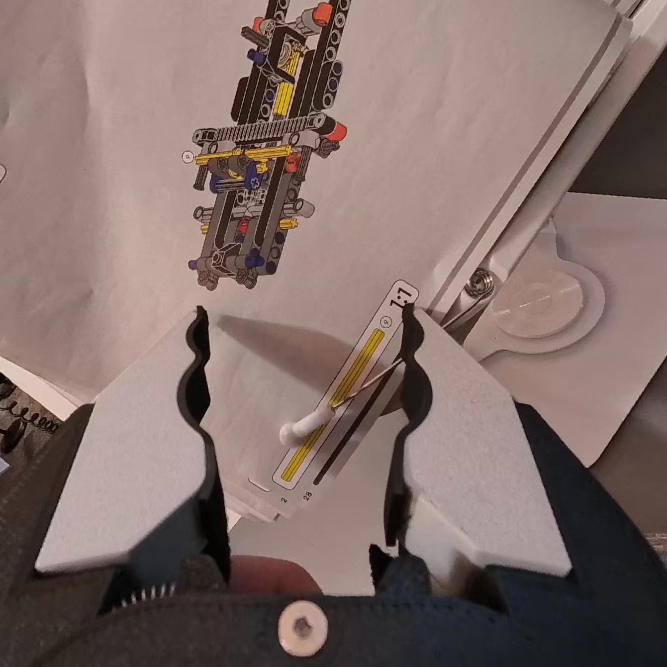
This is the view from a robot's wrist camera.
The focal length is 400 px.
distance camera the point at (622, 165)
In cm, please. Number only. 36.3
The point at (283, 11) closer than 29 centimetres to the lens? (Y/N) Y
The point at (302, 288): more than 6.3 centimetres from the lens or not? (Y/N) Y
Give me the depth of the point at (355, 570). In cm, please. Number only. 29.2
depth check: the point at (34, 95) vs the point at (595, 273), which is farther point at (595, 273)
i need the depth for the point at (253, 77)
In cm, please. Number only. 14.3
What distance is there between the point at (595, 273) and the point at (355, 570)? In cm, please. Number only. 28.7
